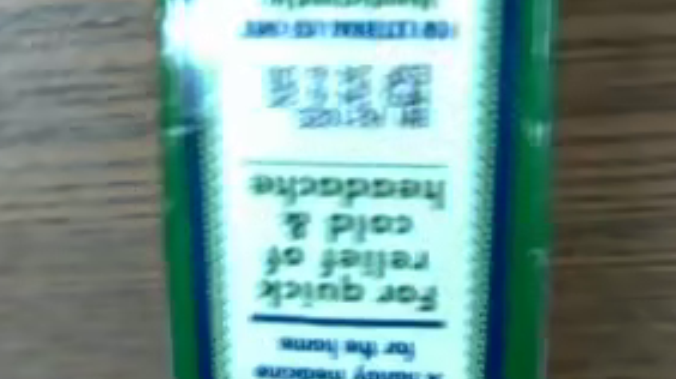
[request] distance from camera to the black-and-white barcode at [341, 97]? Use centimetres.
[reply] It's 6.4 centimetres away.
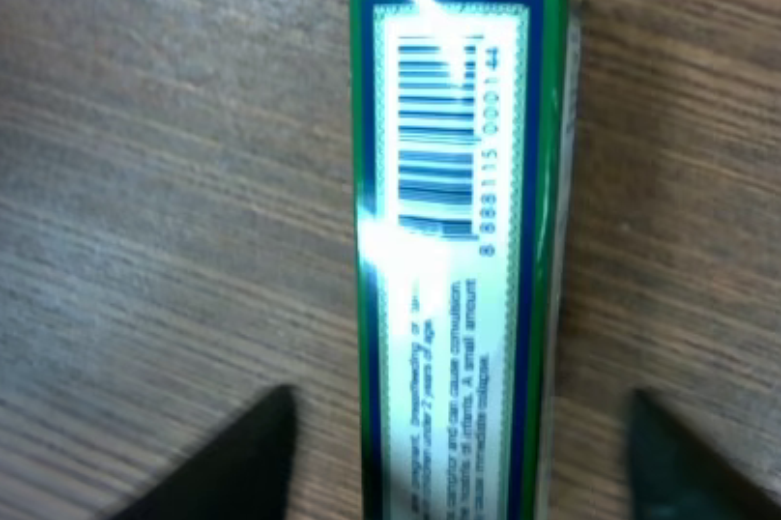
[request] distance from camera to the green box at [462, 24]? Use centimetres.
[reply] It's 6.9 centimetres away.
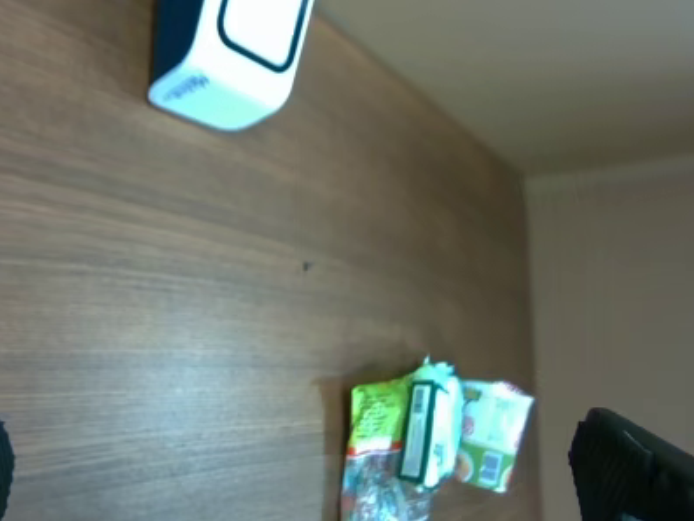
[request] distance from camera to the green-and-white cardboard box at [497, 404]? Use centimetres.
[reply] It's 61.8 centimetres away.
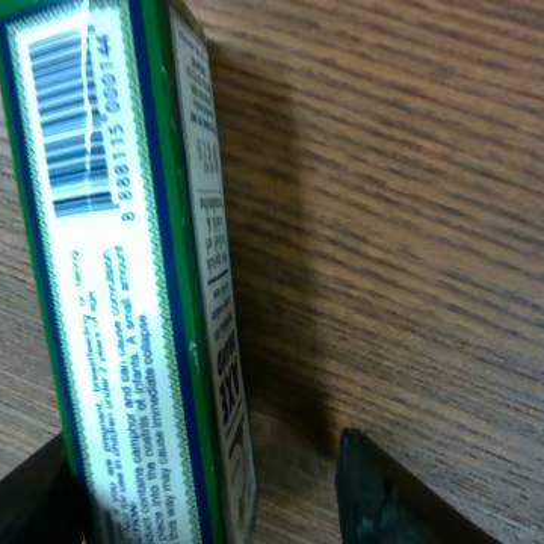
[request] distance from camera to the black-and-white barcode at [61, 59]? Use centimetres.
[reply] It's 6.2 centimetres away.
